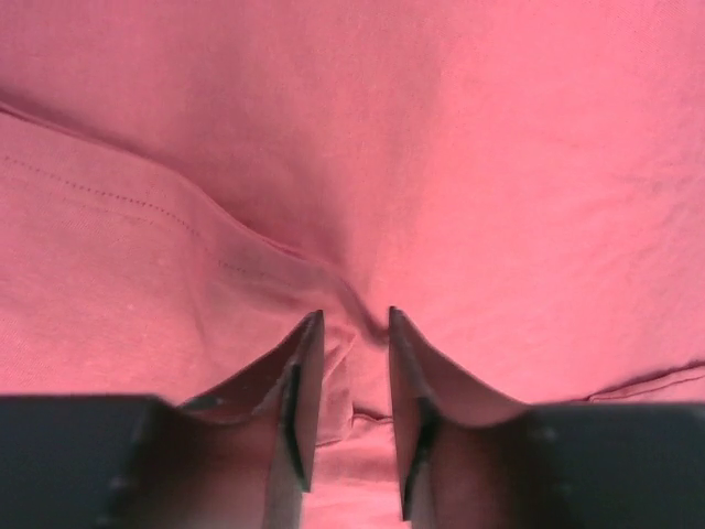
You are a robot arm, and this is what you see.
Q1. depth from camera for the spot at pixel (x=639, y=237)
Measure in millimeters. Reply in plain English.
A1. Measured from the camera, the spot at pixel (x=639, y=237) is 235 mm away.

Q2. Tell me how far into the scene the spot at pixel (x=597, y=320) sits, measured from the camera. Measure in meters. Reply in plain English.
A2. The spot at pixel (x=597, y=320) sits 0.250 m from the camera.

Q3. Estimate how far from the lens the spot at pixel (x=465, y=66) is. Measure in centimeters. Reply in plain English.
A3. Along the camera's viewing axis, the spot at pixel (x=465, y=66) is 16.4 cm out.

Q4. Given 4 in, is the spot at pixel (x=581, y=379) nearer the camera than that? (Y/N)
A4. N

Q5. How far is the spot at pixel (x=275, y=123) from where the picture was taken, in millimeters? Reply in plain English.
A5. In this image, the depth of the spot at pixel (x=275, y=123) is roughly 149 mm.

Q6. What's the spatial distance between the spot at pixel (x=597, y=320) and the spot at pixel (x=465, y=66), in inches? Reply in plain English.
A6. A string stretched from the spot at pixel (x=597, y=320) to the spot at pixel (x=465, y=66) would measure 6.7 in.

